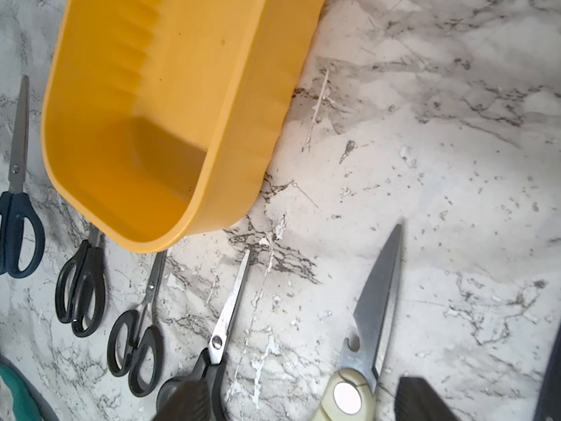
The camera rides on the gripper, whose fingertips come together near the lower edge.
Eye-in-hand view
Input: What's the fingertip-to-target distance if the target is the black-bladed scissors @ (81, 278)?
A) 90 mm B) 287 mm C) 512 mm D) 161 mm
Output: B)
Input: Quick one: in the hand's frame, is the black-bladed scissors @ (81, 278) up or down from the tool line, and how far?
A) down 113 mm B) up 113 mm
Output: A)
